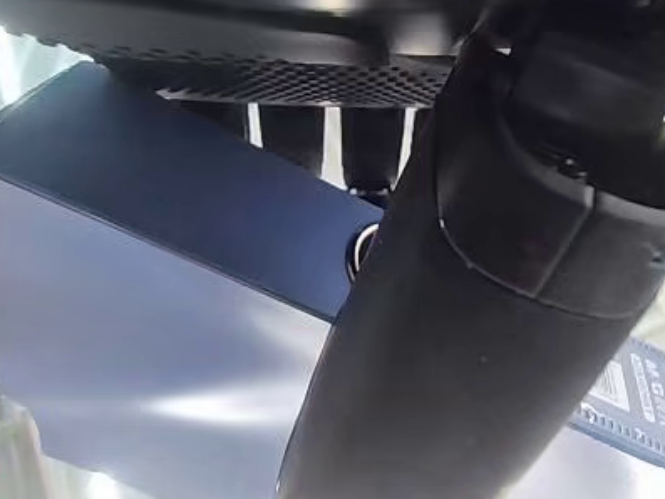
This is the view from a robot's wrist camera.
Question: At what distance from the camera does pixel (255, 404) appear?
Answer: 10.9 cm.

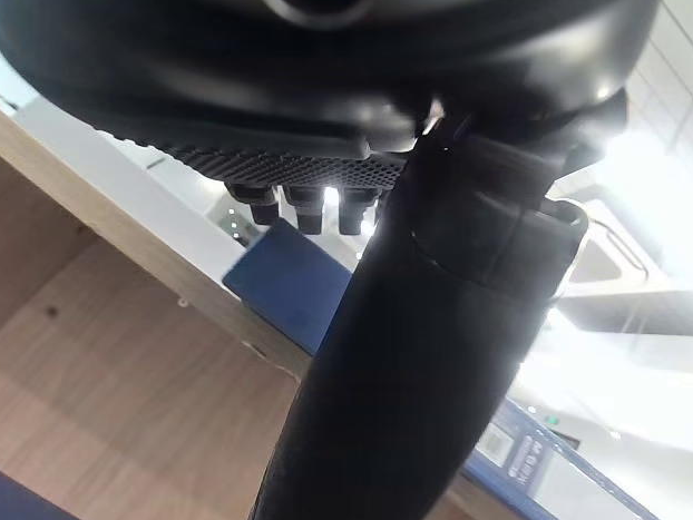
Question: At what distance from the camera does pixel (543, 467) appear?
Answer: 16.4 cm.

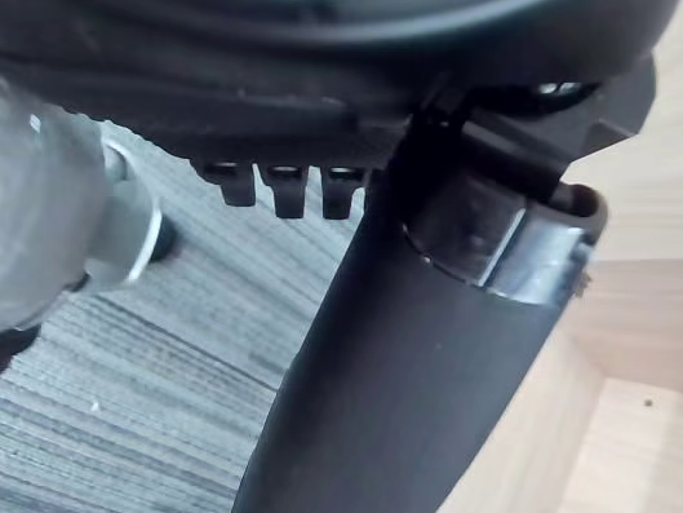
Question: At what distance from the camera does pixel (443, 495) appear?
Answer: 5.7 cm.

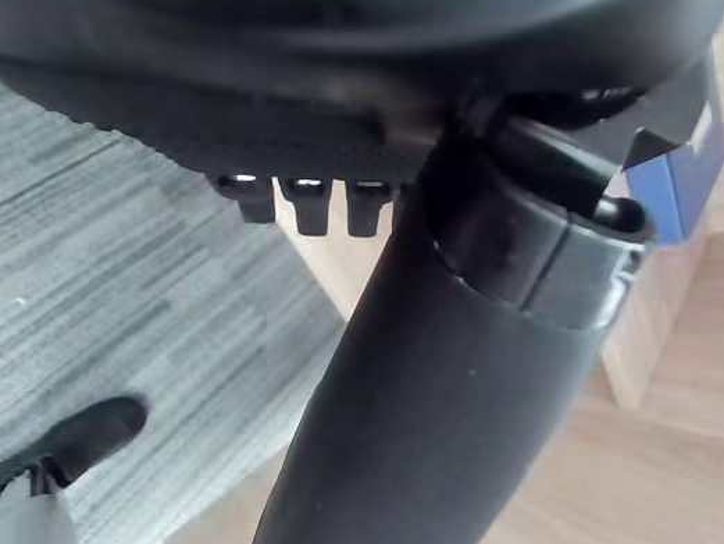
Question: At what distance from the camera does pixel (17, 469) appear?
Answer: 46.0 cm.

